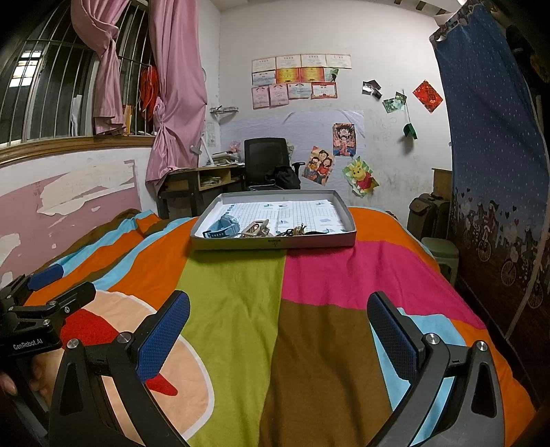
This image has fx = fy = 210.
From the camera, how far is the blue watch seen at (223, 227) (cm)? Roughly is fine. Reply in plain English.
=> Roughly 48 centimetres.
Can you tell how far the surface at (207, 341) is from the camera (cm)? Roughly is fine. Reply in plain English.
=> Maybe 28 centimetres.
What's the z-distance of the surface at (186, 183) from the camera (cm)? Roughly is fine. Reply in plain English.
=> Somewhere near 126 centimetres.
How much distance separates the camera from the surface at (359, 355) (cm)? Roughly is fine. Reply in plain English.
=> 22 centimetres or so.
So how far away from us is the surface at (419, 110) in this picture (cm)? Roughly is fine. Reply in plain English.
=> Its depth is about 170 centimetres.
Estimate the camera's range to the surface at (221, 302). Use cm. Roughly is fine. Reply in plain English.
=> It's 36 centimetres away.
